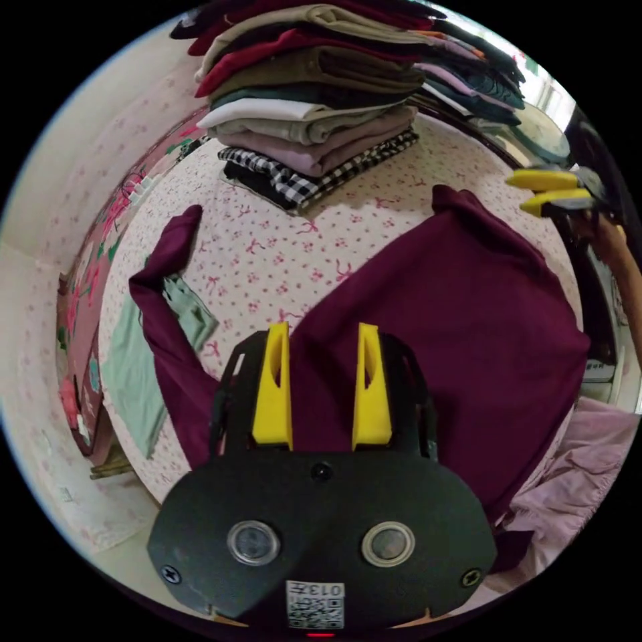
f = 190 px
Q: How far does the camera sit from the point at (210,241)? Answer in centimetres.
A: Roughly 25.8 cm.
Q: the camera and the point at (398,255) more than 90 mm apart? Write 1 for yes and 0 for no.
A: 1
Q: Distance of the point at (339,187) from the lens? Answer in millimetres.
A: 243 mm.
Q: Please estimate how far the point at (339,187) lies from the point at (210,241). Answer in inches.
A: Somewhere around 8.8 in.
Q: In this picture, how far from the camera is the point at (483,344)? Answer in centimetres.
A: It's 17.6 cm away.
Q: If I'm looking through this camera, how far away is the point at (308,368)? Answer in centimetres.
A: It's 19.9 cm away.
